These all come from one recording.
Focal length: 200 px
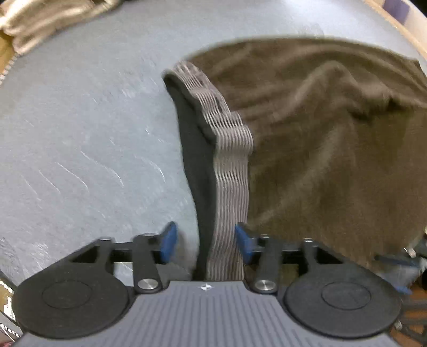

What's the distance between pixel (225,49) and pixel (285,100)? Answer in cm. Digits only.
14.4

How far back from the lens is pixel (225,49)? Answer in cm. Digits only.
29.2

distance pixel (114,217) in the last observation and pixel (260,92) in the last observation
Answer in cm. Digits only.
26.0

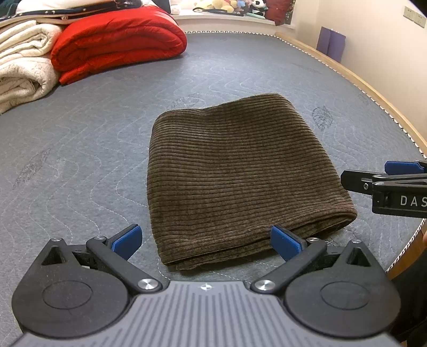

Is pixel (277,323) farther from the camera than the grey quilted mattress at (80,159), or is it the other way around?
grey quilted mattress at (80,159)

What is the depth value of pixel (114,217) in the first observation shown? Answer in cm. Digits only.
22.5

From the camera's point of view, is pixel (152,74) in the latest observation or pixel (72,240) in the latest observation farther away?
pixel (152,74) in the latest observation

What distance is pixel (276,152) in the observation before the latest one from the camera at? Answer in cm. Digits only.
22.6

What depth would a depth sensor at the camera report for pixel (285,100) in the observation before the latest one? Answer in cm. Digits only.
24.9

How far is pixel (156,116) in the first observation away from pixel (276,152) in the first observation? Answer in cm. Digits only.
17.5

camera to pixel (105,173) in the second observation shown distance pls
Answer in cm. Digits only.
33.0

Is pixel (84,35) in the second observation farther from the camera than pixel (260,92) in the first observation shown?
yes

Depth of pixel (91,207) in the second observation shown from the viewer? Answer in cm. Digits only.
28.7

